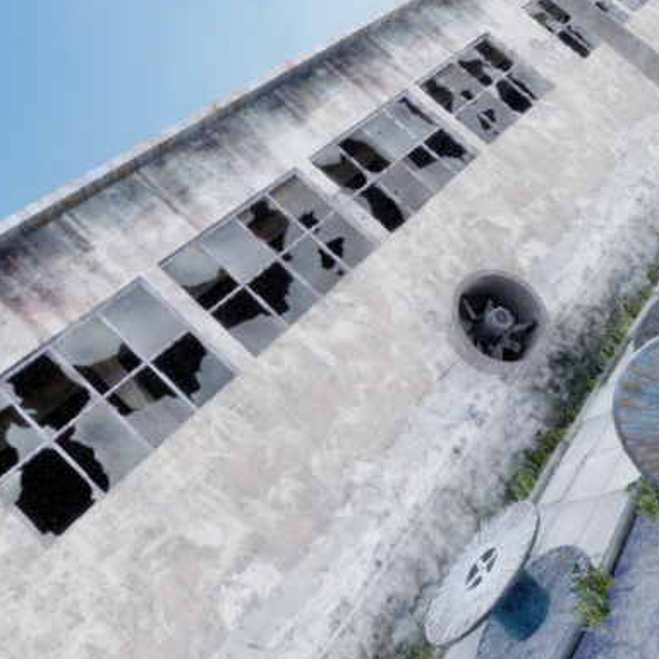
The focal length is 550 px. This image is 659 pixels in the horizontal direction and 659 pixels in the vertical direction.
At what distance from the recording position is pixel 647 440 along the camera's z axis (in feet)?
14.4

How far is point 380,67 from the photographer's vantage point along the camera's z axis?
13819 millimetres

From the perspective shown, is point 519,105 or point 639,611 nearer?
point 639,611

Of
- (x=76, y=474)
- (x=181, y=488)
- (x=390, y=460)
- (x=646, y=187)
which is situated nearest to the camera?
(x=181, y=488)

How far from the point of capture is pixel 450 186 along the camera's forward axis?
12.8m

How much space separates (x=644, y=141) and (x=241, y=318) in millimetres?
17677

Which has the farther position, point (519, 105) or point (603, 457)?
point (519, 105)

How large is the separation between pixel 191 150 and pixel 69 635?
873 centimetres

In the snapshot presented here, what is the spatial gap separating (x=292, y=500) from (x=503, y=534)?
371 cm

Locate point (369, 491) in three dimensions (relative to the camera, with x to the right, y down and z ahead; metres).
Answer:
(0.77, 2.78, 9.87)

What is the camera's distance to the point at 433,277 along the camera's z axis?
38.5 ft

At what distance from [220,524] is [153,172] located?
6.91m

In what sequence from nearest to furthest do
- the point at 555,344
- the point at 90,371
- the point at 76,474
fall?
the point at 555,344 < the point at 90,371 < the point at 76,474

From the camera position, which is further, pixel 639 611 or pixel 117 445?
pixel 117 445

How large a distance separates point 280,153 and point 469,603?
31.1 feet

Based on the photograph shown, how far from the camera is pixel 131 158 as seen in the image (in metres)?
11.0

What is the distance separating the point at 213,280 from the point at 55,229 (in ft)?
13.6

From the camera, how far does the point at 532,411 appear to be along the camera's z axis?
1096 centimetres

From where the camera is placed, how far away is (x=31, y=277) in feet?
33.7

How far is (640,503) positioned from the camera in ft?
20.3

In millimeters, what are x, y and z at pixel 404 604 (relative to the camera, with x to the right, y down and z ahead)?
(1283, 4440, 9302)

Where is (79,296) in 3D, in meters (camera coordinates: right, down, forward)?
(-4.32, -0.66, 10.29)

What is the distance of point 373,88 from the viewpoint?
531 inches
